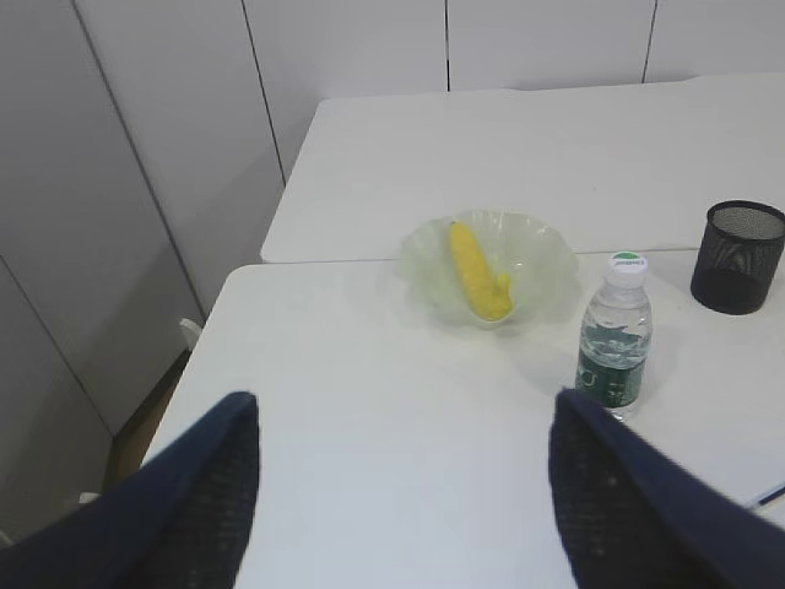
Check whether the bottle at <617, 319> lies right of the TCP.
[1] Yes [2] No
1
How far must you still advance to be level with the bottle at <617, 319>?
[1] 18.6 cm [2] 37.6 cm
2
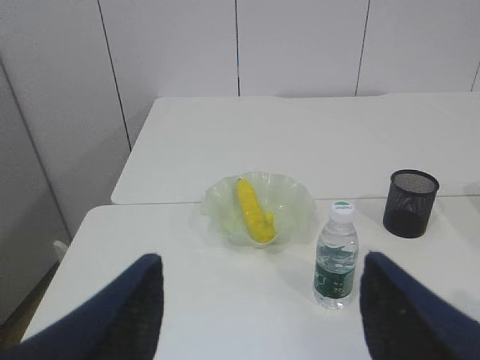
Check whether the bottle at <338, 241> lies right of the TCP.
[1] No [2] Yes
2
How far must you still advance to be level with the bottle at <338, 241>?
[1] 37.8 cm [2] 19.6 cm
1
